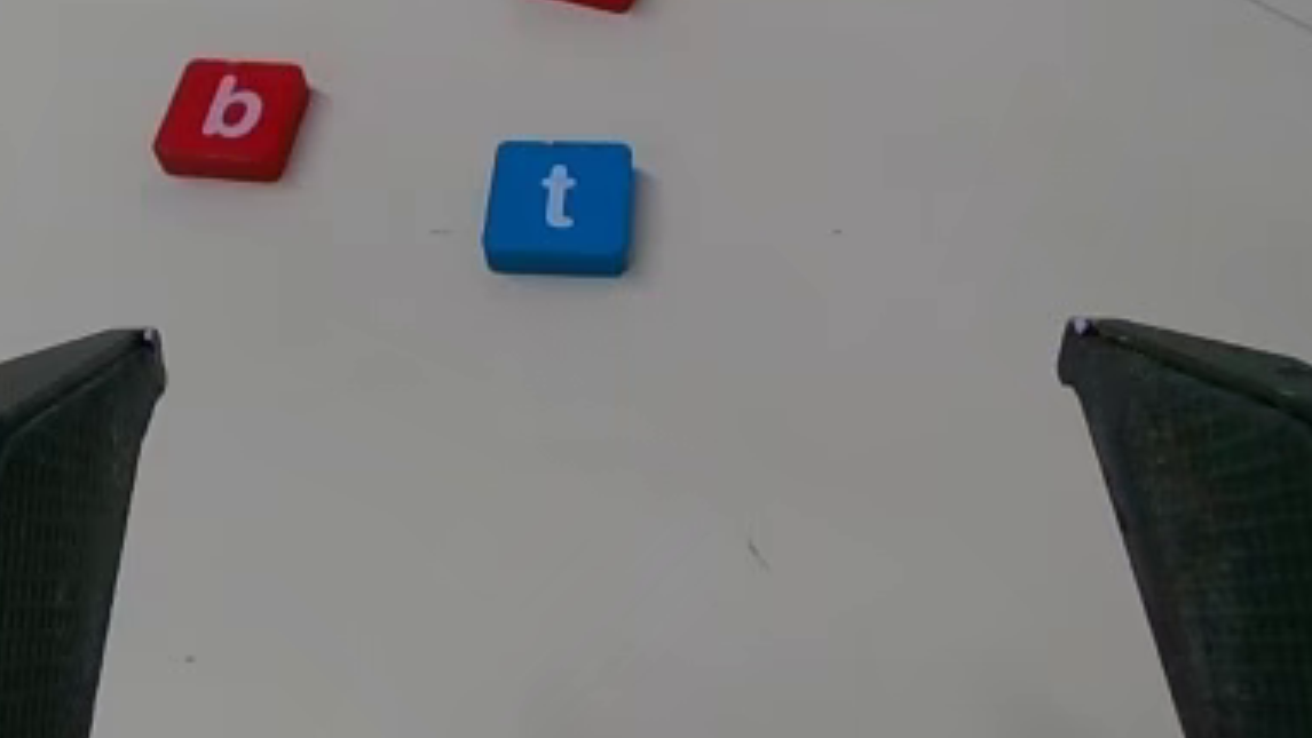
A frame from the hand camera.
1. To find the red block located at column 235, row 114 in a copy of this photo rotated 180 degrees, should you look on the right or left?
Right.
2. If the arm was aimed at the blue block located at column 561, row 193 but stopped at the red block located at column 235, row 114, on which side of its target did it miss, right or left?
Left.
